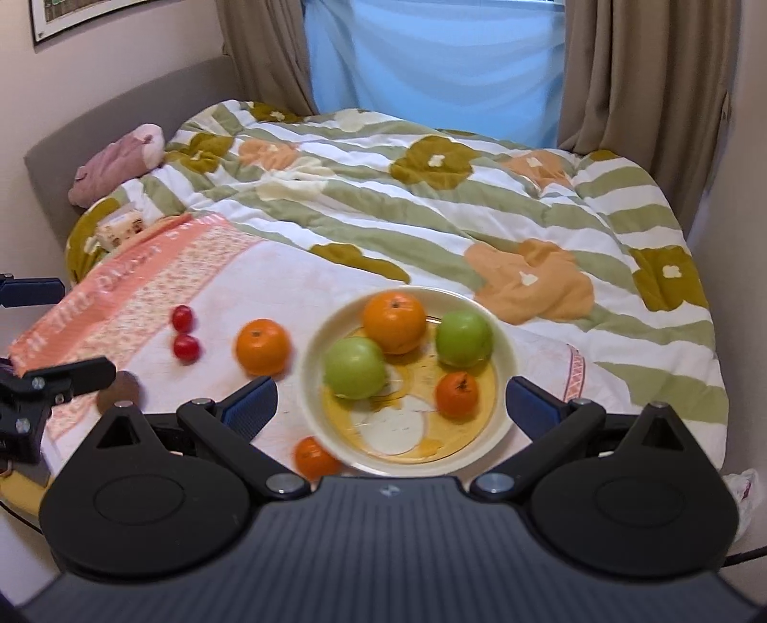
Suppose you skip the small orange at (392, 317) except when it is nearer the camera than the pink plush toy at (126, 158). Do you skip the small orange at (392, 317)?
[a] yes [b] no

b

If this photo were printed and then turned round through a full circle, which side would the pink plush toy at (126, 158) be on, left or right?
[a] right [b] left

b

Reading this photo left to right like a line of text, which comes first, the pink plush toy at (126, 158) or the small orange at (392, 317)?
[a] the pink plush toy [b] the small orange

a

